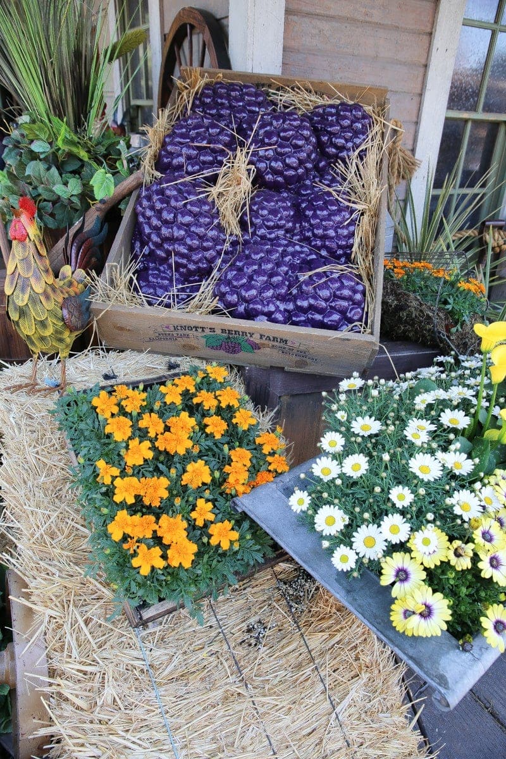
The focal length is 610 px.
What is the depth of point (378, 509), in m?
0.96
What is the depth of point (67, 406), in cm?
123.6
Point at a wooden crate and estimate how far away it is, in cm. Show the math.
Pixel: (235, 329)
Endpoints: (121, 348), (385, 204)
Apparent span = √((385 − 121)² + (348 − 204)²) = 301 px
Actual span ≈ 66.5 cm
Depth = focal length × actual span ÷ apparent span = 610 × 66.5 ÷ 301 = 134.8 cm
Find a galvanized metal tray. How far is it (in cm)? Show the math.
Pixel: (366, 596)
Endpoints: (253, 491), (468, 689)
Apparent span = √((468 − 253)² + (689 − 491)²) = 292 px
Actual span ≈ 42.7 cm
Depth = focal length × actual span ÷ apparent span = 610 × 42.7 ÷ 292 = 89.2 cm
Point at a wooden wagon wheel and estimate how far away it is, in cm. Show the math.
Pixel: (190, 48)
Endpoints: (158, 106), (212, 15)
Apparent span = √((212 − 158)² + (106 − 15)²) = 106 px
Actual span ≈ 34.9 cm
Depth = focal length × actual span ÷ apparent span = 610 × 34.9 ÷ 106 = 200.8 cm
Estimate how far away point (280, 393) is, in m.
1.44
